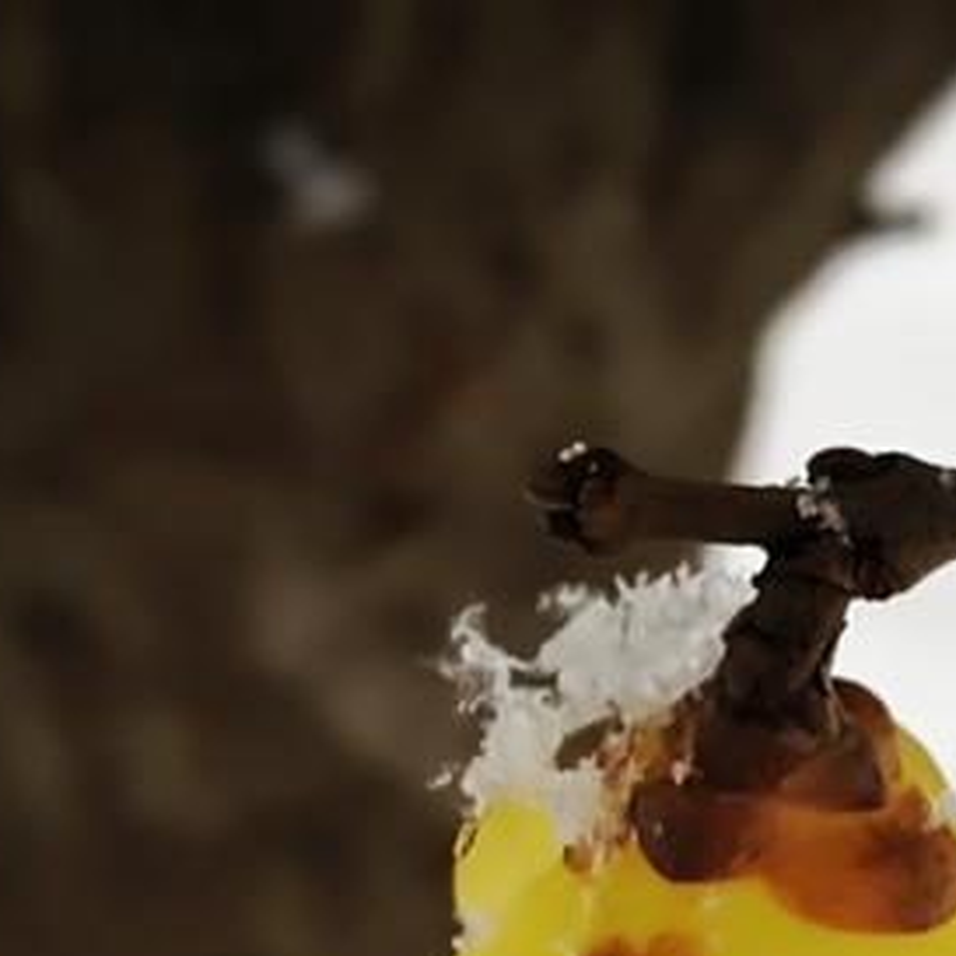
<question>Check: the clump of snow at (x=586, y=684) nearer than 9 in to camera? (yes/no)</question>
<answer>yes</answer>
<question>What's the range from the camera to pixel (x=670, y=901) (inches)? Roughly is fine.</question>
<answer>5 in, roughly.</answer>
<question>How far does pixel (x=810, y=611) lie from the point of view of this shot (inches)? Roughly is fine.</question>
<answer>That's 5 in.</answer>
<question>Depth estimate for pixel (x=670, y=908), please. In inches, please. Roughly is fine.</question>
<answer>Approximately 5 in.</answer>
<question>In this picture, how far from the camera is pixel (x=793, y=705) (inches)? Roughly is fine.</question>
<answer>The camera is 5 in from pixel (x=793, y=705).</answer>
